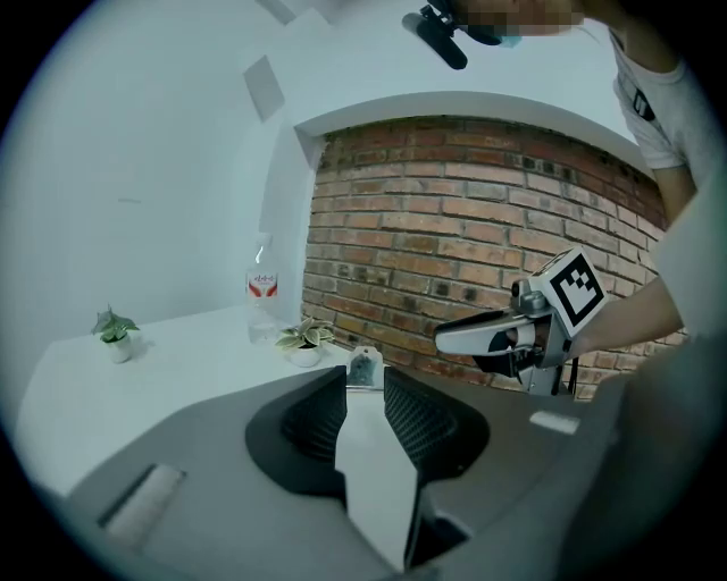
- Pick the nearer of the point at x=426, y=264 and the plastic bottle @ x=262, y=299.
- the plastic bottle @ x=262, y=299
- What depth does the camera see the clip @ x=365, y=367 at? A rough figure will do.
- 11 inches
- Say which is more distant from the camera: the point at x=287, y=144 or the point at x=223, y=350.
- the point at x=287, y=144
